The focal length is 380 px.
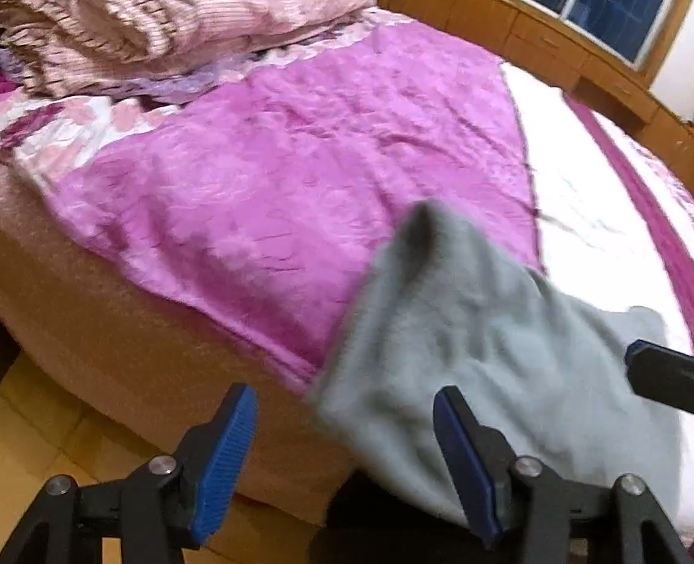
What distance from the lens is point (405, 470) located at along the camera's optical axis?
163mm

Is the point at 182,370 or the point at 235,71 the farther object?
the point at 235,71

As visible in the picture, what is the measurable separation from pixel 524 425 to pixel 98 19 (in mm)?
572

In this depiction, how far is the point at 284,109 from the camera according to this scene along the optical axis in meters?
0.381

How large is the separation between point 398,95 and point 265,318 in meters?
0.470

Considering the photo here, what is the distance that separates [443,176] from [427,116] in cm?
18.7

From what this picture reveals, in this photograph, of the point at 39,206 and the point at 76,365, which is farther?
the point at 76,365

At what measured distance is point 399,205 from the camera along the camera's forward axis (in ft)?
0.972

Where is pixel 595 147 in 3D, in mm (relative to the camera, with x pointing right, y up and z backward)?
(642, 353, -769)

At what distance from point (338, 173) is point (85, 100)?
0.881 ft

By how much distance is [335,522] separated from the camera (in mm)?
207

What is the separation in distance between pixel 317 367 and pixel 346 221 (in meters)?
0.123

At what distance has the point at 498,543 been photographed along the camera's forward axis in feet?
0.196

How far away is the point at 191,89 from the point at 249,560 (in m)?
0.650

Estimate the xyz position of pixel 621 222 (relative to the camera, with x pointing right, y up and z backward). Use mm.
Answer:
(453, 102, -491)

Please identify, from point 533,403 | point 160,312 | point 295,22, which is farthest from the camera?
point 295,22

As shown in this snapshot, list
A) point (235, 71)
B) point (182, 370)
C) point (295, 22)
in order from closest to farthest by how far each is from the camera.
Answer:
point (182, 370)
point (235, 71)
point (295, 22)

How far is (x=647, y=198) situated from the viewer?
0.663 metres

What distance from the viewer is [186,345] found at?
234 millimetres

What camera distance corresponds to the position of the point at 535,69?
188.4 centimetres

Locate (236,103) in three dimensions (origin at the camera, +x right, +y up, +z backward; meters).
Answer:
(-0.114, 0.188, -0.348)

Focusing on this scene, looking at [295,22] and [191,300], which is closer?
[191,300]

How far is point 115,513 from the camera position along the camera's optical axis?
5.9 centimetres
